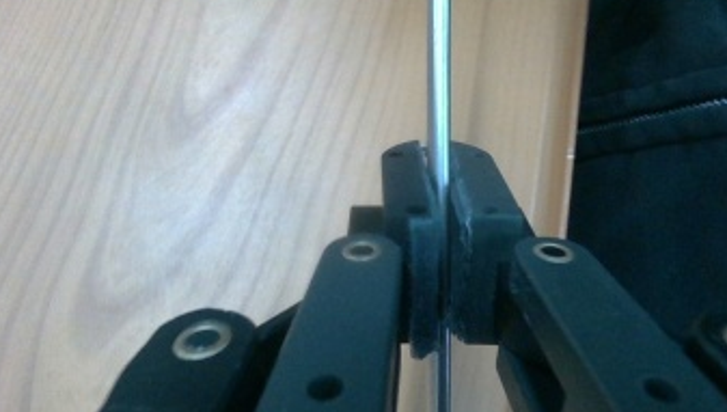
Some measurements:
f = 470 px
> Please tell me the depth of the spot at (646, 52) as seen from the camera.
0.196 m
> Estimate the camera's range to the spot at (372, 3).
0.200 m
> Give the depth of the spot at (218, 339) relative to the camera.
0.062 m
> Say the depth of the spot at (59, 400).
0.148 m
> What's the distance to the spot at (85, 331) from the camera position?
0.154 m
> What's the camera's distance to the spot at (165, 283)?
0.160 m
